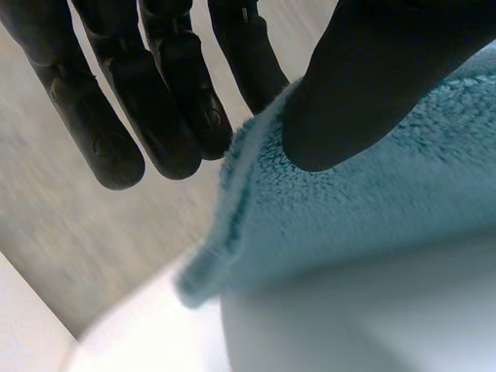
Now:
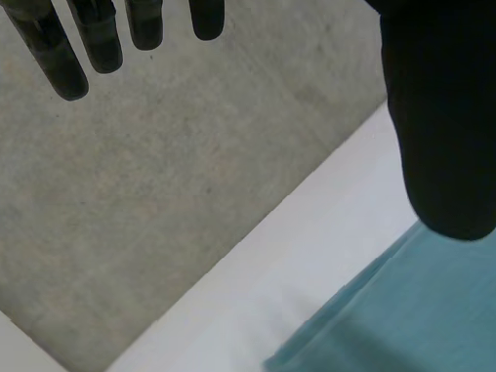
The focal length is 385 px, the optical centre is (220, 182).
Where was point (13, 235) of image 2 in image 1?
[14, 165]
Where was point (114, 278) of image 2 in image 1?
[116, 225]
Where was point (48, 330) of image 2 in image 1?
[40, 270]
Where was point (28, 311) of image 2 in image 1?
[22, 248]
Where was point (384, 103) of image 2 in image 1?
hidden
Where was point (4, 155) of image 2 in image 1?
[14, 78]
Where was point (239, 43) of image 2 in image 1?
out of view
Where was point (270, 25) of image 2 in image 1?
out of view
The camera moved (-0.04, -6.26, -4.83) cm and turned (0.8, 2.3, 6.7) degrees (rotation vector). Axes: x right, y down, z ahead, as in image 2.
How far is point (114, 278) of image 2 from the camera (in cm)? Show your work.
In image 1: (116, 225)
Lens distortion: small
Without the rotation = (116, 225) rotated by (-0.8, -2.3, -6.7) degrees = (105, 244)
Shift in y = 244 − 278 = -34 px
Pixels from centre = 244 − 182 = 62 px
Depth = (focal length × move down − pixels from centre × move ahead) ÷ shift = (385 × (-6.26) − 62 × (-4.83)) ÷ (-34) = (-2410.1 − (-299.46)) ÷ (-34) = -2110.64 ÷ (-34) = 62.1 cm
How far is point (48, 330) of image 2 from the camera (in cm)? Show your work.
In image 1: (40, 270)
Lens distortion: small
Without the rotation = (40, 270) rotated by (-0.8, -2.3, -6.7) degrees = (32, 299)
Shift in y = 299 − 330 = -31 px
Pixels from centre = 299 − 182 = 117 px
Depth = (focal length × move down − pixels from centre × move ahead) ÷ shift = (385 × (-6.26) − 117 × (-4.83)) ÷ (-31) = (-2410.1 − (-565.11)) ÷ (-31) = -1844.99 ÷ (-31) = 59.5 cm
